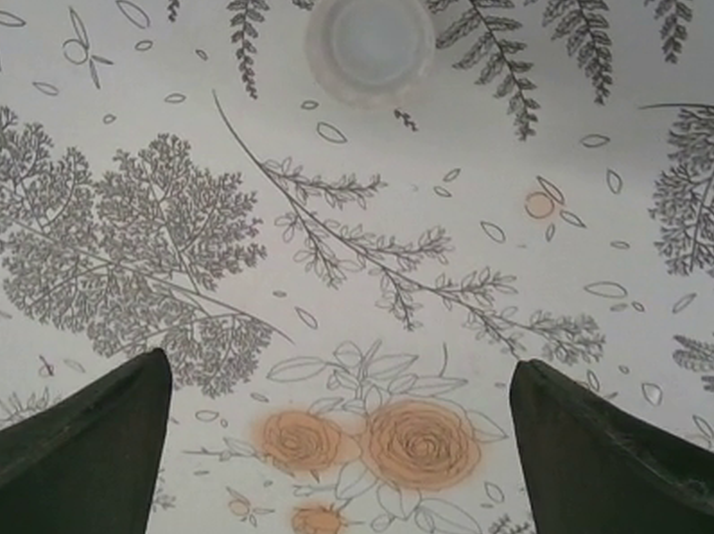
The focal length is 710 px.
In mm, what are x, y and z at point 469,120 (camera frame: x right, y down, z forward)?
(29, -37, 182)

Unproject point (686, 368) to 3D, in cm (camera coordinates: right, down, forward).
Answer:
(9.5, 2.9, 20.4)

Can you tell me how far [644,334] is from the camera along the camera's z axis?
0.660ft

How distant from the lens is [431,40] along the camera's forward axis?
6.50 inches

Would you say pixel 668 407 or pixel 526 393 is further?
pixel 668 407

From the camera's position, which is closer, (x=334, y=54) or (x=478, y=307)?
(x=334, y=54)

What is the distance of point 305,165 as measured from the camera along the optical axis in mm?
195

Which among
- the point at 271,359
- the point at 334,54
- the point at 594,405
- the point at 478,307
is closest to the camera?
the point at 594,405

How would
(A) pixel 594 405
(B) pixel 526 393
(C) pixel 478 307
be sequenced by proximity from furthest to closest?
1. (C) pixel 478 307
2. (B) pixel 526 393
3. (A) pixel 594 405

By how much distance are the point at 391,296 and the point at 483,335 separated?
1.17 inches

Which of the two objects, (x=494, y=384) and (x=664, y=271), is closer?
(x=664, y=271)

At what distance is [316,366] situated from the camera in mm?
226

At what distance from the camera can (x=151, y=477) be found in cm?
13.4

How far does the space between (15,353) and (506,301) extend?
6.68 inches

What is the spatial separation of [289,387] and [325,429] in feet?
0.065

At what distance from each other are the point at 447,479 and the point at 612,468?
0.502 ft

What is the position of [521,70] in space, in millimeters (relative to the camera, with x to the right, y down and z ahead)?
(40, -48, 174)

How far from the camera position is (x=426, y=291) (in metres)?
0.207

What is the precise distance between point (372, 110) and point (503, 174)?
3.8cm

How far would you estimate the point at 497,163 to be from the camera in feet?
0.610

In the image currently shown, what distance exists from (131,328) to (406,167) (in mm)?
107

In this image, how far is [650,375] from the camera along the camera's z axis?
0.207 m

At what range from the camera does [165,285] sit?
0.221 metres
